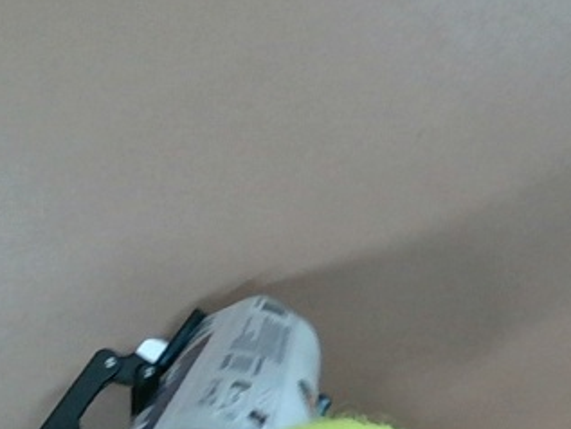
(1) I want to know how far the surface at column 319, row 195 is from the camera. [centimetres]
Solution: That's 40.7 centimetres.
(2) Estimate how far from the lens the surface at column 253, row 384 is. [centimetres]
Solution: 26.6 centimetres from the camera.
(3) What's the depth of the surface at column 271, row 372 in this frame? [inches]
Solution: I'd estimate 11.2 inches.
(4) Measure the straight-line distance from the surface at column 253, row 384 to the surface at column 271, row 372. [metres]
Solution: My estimate is 0.021 metres.
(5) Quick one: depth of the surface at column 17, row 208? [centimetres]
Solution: I'd say 42.0 centimetres.
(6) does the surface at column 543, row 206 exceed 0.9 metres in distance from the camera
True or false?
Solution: False.
